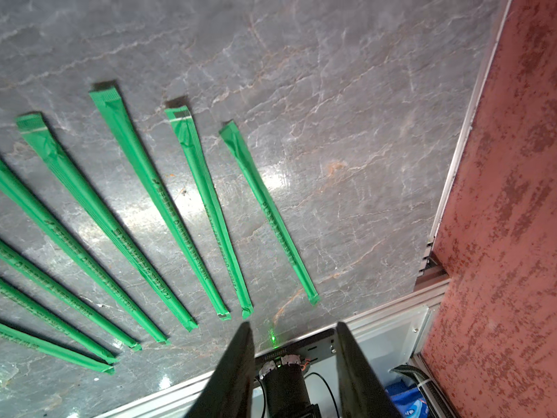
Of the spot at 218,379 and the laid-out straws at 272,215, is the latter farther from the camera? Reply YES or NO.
YES
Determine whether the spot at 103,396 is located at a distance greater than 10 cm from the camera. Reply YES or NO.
YES
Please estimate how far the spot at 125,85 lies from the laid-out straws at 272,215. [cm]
13.9 cm
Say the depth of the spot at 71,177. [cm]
16.7 cm
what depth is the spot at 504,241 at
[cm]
28.1 cm
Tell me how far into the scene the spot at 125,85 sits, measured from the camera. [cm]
14.9 cm
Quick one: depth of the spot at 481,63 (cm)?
19.2 cm
